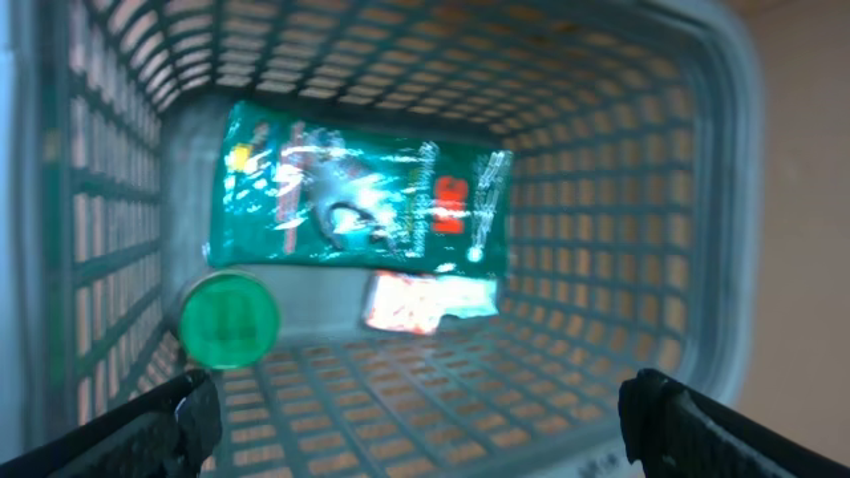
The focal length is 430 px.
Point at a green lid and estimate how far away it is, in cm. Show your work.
Pixel: (229, 318)
Endpoints: (194, 287), (261, 355)
Span in pixels = sqrt((261 - 194)^2 + (355 - 287)^2) = 95 px
Actual span ≈ 6.6 cm
Distance = focal length * actual span / span in pixels = 430 * 6.6 / 95 = 29.9 cm
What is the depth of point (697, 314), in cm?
31.9
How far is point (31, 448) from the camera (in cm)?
14.4
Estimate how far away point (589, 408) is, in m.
0.317
